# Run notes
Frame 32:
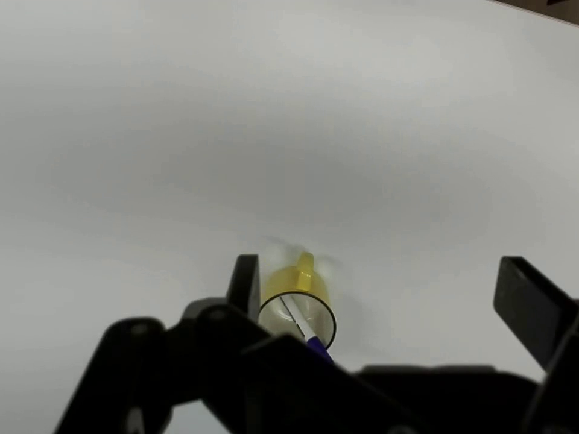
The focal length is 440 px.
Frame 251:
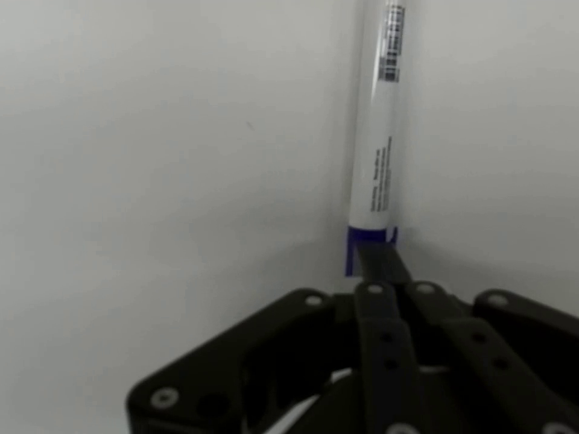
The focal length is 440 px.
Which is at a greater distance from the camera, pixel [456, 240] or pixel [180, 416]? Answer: Pixel [456, 240].
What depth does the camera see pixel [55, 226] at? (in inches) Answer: 7.6 inches.
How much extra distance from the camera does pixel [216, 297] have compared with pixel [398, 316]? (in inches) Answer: 3.4 inches.
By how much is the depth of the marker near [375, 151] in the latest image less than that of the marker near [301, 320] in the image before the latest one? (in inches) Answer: 14.9 inches.
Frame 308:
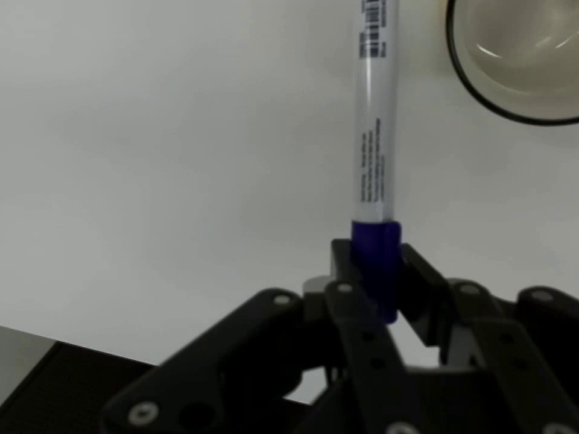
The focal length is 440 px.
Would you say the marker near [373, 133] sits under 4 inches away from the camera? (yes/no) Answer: No.
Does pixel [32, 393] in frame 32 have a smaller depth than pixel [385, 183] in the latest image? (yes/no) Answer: No.
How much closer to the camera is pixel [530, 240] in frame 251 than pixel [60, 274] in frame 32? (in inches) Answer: 16.6 inches.
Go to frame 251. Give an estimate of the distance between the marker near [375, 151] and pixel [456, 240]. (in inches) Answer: 2.1 inches.
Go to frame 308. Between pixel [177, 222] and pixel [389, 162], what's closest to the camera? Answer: Pixel [389, 162].
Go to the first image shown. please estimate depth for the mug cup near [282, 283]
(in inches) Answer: 21.4 inches.
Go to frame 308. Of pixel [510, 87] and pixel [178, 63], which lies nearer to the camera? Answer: Pixel [510, 87].
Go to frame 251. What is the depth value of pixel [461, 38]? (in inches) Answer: 6.7 inches.
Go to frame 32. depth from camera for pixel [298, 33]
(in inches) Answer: 19.6 inches.
